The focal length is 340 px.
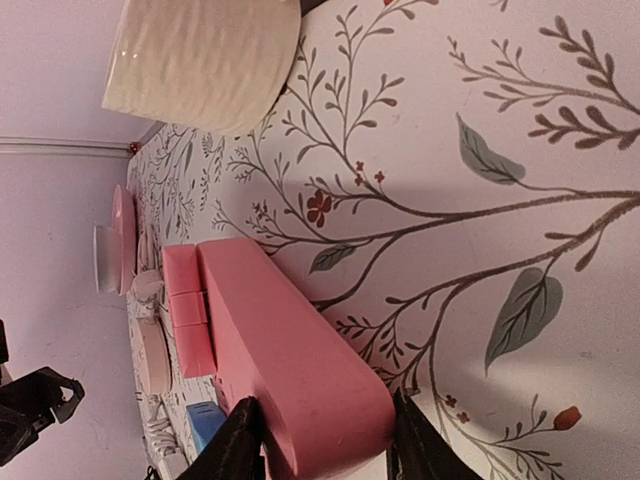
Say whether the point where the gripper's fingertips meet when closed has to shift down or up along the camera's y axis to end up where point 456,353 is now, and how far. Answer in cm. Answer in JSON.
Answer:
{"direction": "up", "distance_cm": 1.8}

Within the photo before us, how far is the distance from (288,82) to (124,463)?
1.01m

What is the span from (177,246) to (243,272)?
47 millimetres

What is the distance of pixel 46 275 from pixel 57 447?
451mm

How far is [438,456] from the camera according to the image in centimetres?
6.0

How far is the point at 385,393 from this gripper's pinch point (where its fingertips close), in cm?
2.5

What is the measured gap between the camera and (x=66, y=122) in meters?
0.46

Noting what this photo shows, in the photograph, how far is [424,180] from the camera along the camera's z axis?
4.01 inches

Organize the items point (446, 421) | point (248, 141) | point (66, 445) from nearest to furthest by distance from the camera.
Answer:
point (446, 421) < point (248, 141) < point (66, 445)

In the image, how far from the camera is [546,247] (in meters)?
0.07

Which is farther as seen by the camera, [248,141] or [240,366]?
[248,141]

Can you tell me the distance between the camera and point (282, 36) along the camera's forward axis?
14.1cm

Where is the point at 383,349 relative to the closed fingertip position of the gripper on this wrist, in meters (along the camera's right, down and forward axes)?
(0.020, -0.013, 0.021)

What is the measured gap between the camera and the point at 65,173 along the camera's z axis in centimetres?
58.8

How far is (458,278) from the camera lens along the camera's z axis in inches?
3.66

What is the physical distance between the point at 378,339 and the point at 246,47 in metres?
0.13

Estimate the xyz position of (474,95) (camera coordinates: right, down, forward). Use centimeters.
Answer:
(4.4, -4.1, 8.6)

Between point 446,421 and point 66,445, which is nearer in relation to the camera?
point 446,421

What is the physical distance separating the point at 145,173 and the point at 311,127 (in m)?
0.40

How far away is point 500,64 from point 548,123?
23 mm

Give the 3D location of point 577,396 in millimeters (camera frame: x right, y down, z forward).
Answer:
(65, 40, 63)

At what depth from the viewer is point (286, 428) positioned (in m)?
0.07

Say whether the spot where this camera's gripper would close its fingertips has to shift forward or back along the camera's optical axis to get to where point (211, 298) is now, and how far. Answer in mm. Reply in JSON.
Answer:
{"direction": "forward", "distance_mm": 45}

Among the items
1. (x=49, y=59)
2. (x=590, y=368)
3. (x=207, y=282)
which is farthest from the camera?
(x=49, y=59)

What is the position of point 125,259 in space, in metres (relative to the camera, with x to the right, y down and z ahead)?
(-0.304, 0.033, 0.469)

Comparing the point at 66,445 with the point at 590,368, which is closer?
the point at 590,368

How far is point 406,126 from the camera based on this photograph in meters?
0.11
